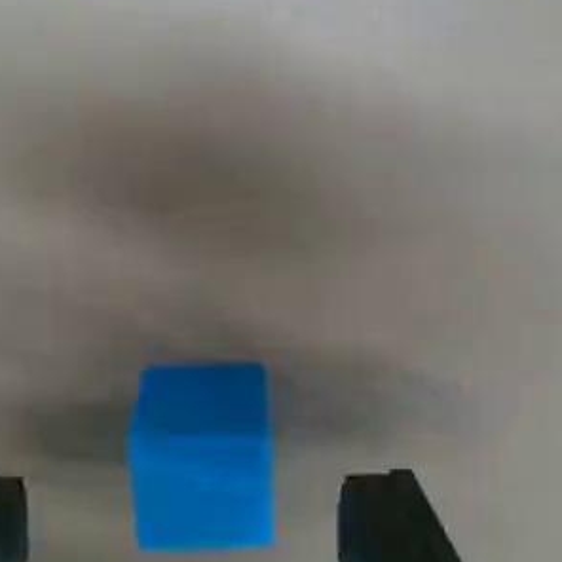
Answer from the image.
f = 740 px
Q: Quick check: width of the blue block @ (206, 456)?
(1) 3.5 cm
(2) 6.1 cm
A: (1) 3.5 cm
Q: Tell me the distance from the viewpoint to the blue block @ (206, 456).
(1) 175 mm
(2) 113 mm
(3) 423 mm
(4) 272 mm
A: (1) 175 mm
